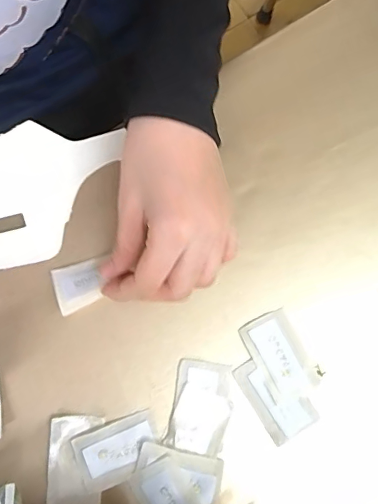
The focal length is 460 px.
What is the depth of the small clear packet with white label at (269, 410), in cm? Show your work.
Endpoints: (249, 359), (298, 433)
Physical size ≈ 5.9 cm
Size in pixels = √((298 - 249)² + (433 - 359)²) = 89 px
Distance = focal length × physical size / size in pixels = 460 × 5.9 / 89 = 30.5 cm
